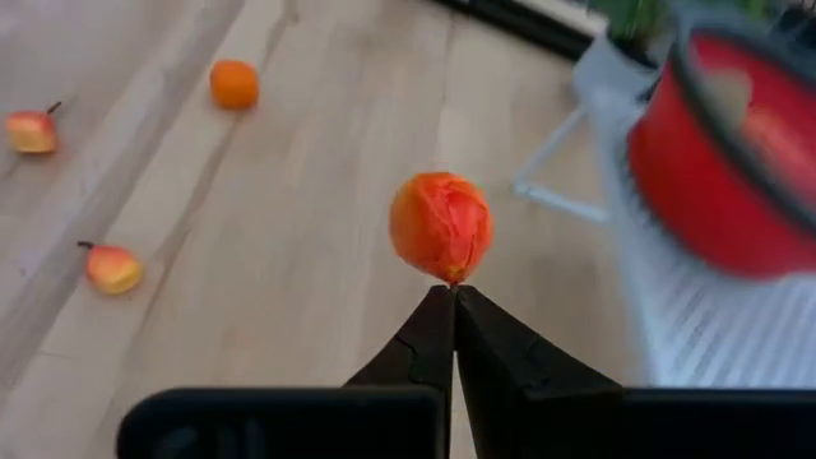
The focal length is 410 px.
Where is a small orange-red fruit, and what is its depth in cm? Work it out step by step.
Position in the image: (440, 225)
Edge pixels: (394, 200), (487, 246)
Size in the image = √((487 − 394)² + (246 − 200)²) = 104 px
Real size ≈ 2.8 cm
Depth = focal length × real size ÷ size in the image = 410 × 2.8 ÷ 104 = 11.0 cm
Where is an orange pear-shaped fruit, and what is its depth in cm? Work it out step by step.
Position in the image: (115, 269)
Edge pixels: (105, 292), (112, 246)
Size in the image = √((112 − 105)² + (292 − 246)²) = 47 px
Real size ≈ 2.8 cm
Depth = focal length × real size ÷ size in the image = 410 × 2.8 ÷ 47 = 24.4 cm
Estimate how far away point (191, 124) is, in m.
0.347
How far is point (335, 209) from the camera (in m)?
0.355
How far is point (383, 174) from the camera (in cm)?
39.4
